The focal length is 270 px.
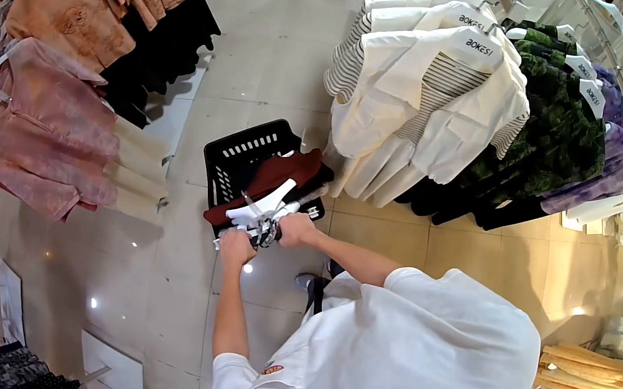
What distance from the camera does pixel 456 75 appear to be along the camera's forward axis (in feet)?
1.375

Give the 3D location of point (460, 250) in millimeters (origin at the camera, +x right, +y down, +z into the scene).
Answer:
(963, 373, 1518)

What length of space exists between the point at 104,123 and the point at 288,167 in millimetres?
712

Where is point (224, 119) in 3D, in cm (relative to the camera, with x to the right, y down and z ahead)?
(-54.5, -46.4, 157.3)

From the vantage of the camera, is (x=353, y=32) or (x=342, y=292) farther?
(x=342, y=292)

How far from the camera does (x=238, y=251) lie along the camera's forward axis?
1.959ft

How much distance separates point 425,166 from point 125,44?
1.260 meters

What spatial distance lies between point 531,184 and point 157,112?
202.5 centimetres

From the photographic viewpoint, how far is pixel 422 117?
570 millimetres

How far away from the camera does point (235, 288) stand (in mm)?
516

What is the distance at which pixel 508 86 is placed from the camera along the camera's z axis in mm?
357

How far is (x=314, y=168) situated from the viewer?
0.753 meters

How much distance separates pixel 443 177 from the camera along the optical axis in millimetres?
696

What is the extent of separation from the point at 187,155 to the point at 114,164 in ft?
2.186

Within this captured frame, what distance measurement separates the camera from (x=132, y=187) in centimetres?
107.6

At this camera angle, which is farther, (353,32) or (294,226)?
(294,226)

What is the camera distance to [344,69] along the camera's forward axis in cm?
48.6

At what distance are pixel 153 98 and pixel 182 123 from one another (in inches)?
12.97

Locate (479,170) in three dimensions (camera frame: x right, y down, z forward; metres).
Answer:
(0.583, -0.074, 0.795)

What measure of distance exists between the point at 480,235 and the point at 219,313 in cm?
165.8
